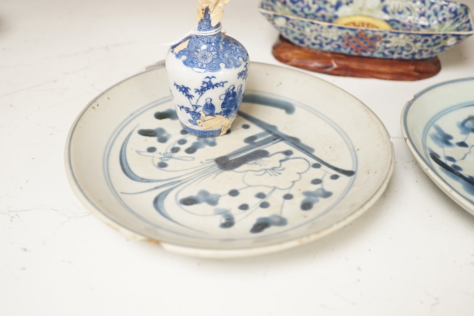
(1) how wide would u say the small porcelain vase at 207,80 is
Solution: 6.4 centimetres
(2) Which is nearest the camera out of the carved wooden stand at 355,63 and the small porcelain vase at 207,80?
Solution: the small porcelain vase
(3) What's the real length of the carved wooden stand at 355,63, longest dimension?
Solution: 17.3 centimetres
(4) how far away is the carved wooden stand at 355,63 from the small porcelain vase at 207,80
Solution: 21.2 centimetres
